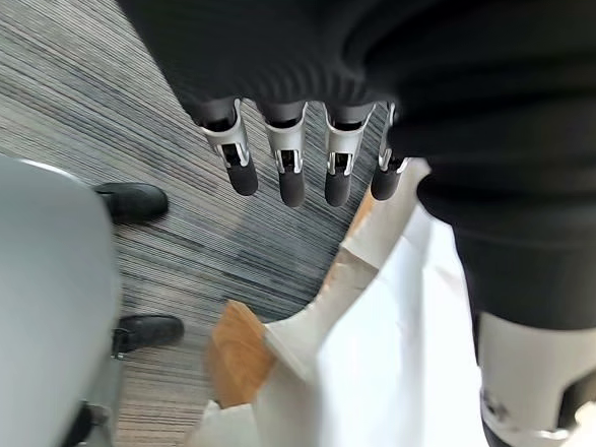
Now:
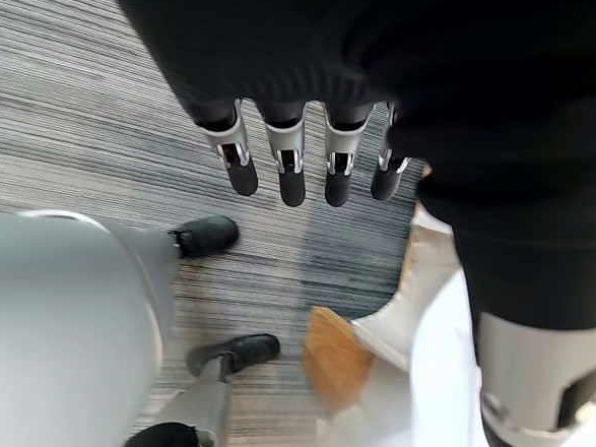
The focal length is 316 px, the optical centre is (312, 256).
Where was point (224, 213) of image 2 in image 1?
[156, 184]
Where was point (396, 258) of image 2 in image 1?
[320, 270]
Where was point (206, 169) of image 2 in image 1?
[148, 133]
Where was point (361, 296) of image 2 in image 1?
[280, 298]
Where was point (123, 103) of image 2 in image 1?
[71, 36]
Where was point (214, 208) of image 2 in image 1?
[145, 175]
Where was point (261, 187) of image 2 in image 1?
[203, 168]
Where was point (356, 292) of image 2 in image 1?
[275, 293]
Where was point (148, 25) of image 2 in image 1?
on the gripper
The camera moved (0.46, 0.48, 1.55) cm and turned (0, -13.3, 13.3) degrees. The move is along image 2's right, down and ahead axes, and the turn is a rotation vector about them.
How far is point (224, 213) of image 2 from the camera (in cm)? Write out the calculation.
Same point in image 1: (156, 184)
Lens distortion: small
Corrected for the turn = (156, 184) rotated by (0, 13.3, -13.3) degrees = (228, 217)
Disparity in x = 228 - 224 = 4 px, too small to triangulate
Depth by eye ~ 59.7 cm
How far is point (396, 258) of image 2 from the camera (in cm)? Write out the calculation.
Same point in image 1: (320, 270)
Lens distortion: small
Corrected for the turn = (320, 270) rotated by (0, 13.3, -13.3) degrees = (398, 259)
Disparity in x = 398 - 396 = 2 px, too small to triangulate
Depth by eye ~ 72.6 cm
